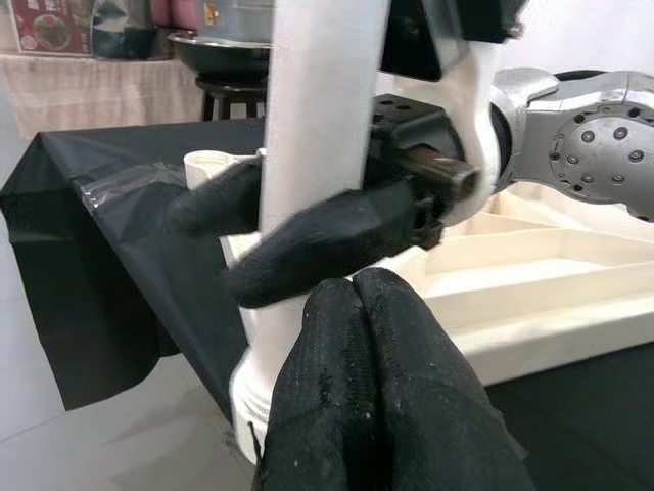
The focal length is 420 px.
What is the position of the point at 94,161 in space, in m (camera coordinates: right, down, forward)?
(-0.274, -0.105, 0.462)

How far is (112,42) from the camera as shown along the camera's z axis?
1031 millimetres

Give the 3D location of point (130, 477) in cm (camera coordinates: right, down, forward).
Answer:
(-38.1, 41.7, 76.0)

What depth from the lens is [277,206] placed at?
13.2cm

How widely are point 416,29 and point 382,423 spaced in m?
0.117

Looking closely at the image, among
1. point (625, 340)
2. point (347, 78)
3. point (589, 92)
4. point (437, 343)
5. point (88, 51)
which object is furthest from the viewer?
point (88, 51)

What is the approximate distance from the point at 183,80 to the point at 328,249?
3.979 feet

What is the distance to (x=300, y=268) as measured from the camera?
115mm

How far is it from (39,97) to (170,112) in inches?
12.38

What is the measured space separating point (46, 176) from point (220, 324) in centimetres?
43.7

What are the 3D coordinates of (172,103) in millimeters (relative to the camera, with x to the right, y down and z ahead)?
(-460, -423, 1150)

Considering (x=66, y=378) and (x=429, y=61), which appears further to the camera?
(x=66, y=378)

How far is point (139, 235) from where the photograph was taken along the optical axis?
0.349 m

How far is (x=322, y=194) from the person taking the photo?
12.6 cm

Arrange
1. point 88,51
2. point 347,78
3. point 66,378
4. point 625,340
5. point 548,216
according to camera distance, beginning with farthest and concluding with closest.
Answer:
point 88,51
point 66,378
point 548,216
point 625,340
point 347,78

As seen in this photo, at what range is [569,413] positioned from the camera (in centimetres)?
21.5

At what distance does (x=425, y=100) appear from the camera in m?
0.157

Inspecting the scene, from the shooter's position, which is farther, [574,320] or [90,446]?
[90,446]

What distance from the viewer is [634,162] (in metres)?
0.180

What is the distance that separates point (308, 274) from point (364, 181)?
0.143 feet

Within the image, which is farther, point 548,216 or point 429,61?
point 548,216

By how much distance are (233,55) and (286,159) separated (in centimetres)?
100.8

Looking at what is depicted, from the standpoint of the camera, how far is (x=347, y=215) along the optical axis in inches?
4.72
